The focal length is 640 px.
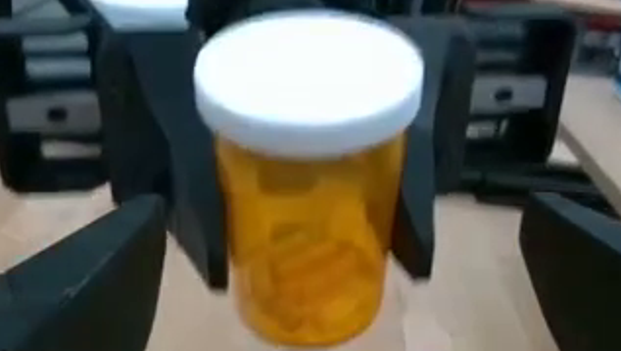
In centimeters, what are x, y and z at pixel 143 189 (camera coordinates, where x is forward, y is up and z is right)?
(18.8, -0.4, -5.0)

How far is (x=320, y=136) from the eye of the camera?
4.47 inches

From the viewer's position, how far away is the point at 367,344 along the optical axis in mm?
460

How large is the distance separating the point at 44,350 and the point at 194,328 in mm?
397

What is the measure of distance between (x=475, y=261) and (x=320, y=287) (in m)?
0.46

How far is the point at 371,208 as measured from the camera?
0.435ft

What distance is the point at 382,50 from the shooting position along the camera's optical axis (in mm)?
132

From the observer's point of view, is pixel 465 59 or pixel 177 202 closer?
pixel 177 202

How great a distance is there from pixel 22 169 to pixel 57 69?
0.113ft

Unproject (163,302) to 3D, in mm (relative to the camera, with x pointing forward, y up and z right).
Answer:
(469, -92, -108)

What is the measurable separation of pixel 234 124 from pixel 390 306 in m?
0.41

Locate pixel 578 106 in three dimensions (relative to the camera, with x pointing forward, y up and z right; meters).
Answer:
(0.522, 0.057, 0.218)

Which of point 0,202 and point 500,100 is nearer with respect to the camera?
point 500,100

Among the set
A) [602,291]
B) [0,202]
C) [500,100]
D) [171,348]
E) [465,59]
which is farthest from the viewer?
[0,202]

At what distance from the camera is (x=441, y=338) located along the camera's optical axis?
18.79 inches

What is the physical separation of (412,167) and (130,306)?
3.16 inches

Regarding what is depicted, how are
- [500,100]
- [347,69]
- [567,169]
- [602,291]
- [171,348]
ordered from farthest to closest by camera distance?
[567,169] > [171,348] > [500,100] > [347,69] > [602,291]

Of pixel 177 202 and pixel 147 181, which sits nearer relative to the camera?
pixel 177 202

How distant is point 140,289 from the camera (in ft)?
0.30

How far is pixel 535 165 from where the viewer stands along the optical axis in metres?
0.22

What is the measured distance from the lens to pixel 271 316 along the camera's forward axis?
14.7 cm

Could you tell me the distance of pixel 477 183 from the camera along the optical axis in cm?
67.5

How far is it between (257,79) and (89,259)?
0.182ft
